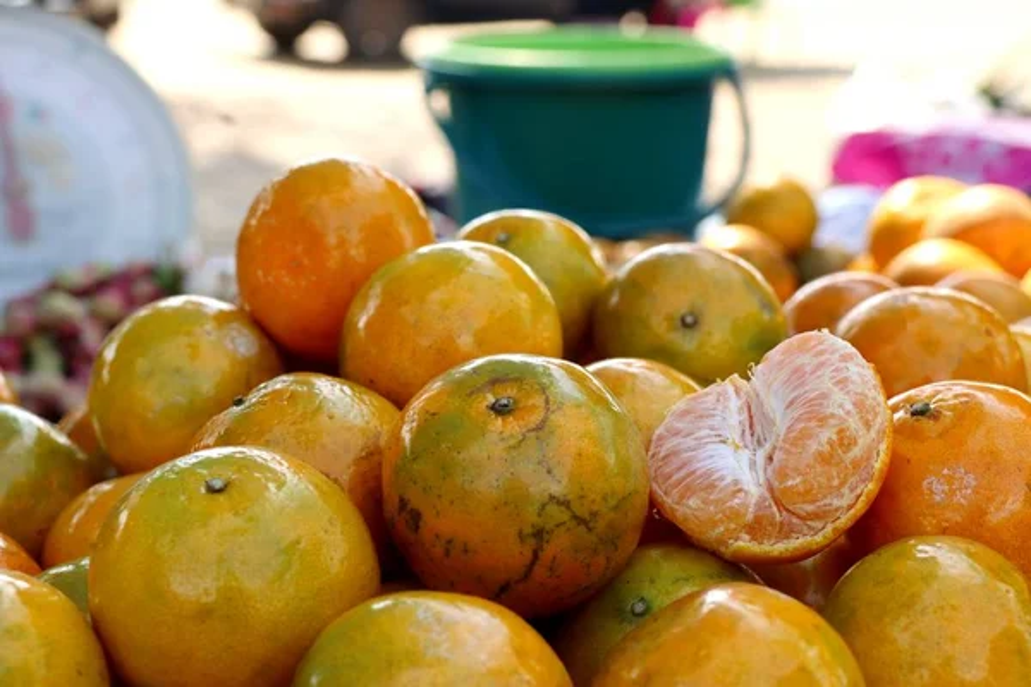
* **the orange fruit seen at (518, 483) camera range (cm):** 46.2
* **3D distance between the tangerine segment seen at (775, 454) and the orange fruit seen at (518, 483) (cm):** 8.2
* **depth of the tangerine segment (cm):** 49.9
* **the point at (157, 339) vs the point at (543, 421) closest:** point at (543, 421)
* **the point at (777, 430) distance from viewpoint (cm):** 51.0
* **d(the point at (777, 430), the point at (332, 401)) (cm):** 13.0
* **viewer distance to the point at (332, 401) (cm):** 51.8
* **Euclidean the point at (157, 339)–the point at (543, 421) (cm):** 17.3
